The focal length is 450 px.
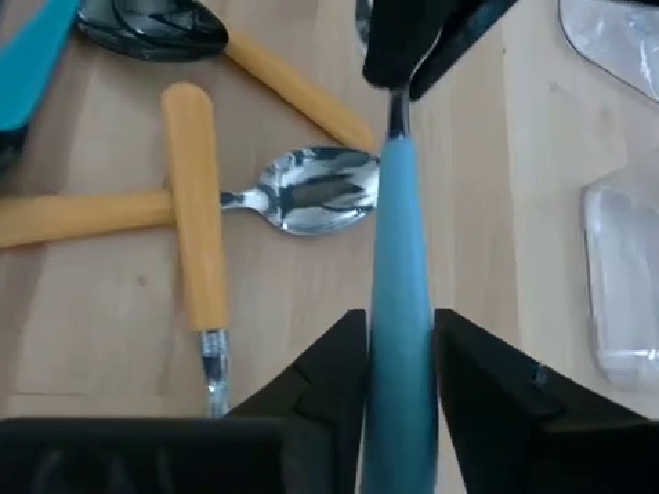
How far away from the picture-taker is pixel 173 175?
17.1 cm

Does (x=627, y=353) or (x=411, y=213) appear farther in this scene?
(x=627, y=353)

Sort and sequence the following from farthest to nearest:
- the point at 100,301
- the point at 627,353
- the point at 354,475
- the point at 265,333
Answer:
the point at 627,353 → the point at 265,333 → the point at 100,301 → the point at 354,475

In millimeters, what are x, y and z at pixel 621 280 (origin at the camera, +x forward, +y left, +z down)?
(310, -210, 24)

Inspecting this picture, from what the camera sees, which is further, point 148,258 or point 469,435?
point 148,258

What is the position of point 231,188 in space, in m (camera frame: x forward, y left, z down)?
(0.194, 0.042, -0.025)

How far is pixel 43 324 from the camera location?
0.154m

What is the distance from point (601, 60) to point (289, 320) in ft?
1.159

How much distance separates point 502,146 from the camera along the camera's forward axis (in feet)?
0.924

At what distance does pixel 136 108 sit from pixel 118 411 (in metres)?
0.115

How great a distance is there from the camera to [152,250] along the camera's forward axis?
174 millimetres

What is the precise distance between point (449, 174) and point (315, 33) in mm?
105

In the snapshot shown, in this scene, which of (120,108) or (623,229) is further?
(623,229)

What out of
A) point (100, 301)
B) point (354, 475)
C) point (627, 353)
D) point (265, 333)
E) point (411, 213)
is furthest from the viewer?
point (627, 353)

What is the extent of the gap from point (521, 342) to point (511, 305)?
0.022 metres

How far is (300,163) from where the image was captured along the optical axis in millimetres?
193

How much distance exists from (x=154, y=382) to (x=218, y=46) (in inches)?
5.20

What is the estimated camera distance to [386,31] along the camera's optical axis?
12.1 cm

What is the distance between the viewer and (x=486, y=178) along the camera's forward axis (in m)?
0.268

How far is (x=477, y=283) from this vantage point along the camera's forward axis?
247mm

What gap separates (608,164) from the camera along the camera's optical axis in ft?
1.098

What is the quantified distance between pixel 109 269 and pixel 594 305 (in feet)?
0.944

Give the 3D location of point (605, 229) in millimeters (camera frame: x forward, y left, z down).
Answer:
(315, -202, -13)
